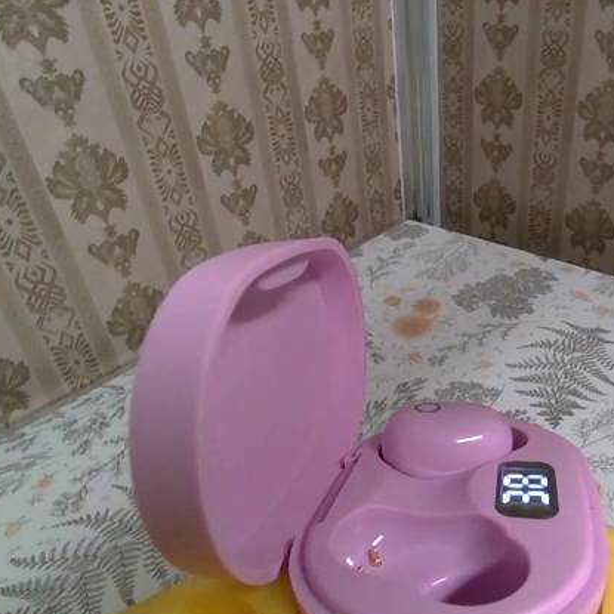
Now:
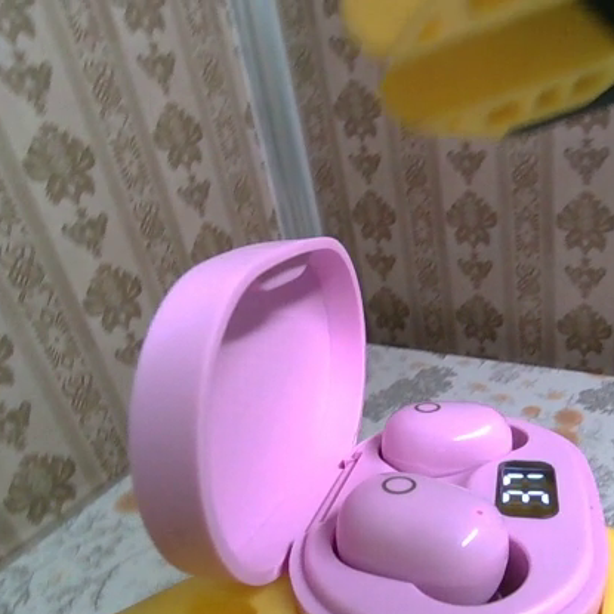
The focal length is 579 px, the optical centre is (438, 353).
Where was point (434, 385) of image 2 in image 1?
[533, 286]
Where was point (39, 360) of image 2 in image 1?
[150, 190]
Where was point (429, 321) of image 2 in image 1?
[535, 223]
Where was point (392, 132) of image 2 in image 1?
[537, 0]
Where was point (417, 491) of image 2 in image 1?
moved
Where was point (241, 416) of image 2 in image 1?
moved
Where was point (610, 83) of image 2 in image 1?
moved
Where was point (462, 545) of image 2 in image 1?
moved
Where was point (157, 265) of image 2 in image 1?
[271, 114]
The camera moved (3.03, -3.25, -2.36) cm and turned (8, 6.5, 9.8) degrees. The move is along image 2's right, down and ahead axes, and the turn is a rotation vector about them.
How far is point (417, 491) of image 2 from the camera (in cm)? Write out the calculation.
In image 1: it moved, so can't triangulate
Estimated depth ≈ 6.7 cm
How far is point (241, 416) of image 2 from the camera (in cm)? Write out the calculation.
In image 1: it moved, so can't triangulate
Estimated depth ≈ 7.5 cm
